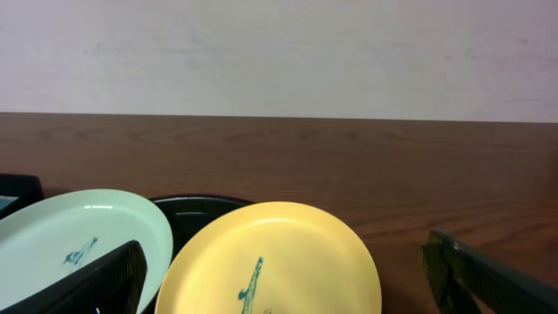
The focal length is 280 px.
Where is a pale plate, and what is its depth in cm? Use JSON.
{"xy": [275, 260], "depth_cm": 26.8}
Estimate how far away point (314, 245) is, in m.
0.276
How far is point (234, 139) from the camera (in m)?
0.525
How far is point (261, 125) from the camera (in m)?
0.581
